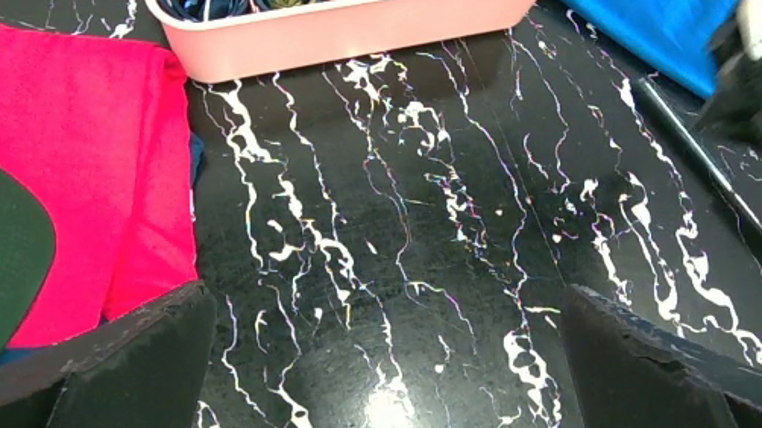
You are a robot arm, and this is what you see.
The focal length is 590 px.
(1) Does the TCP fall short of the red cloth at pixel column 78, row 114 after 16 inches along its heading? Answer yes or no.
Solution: No.
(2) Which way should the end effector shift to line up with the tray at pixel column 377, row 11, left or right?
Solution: Left.
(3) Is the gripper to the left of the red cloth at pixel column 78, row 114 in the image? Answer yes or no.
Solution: No.
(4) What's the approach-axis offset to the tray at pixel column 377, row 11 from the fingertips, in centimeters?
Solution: 28.9 centimeters.
